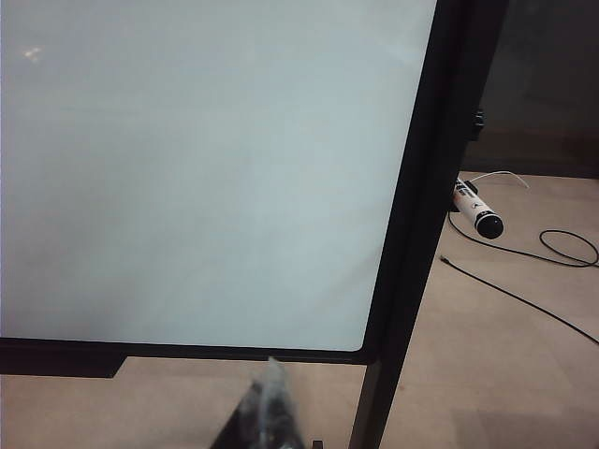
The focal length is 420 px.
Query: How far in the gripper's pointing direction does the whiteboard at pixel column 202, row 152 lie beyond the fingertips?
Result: 7.9 in
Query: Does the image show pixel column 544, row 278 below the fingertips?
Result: no
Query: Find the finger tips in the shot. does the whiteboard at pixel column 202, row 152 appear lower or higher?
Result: higher
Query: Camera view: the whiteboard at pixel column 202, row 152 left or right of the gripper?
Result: left
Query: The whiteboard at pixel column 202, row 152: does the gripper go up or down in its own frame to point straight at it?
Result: down
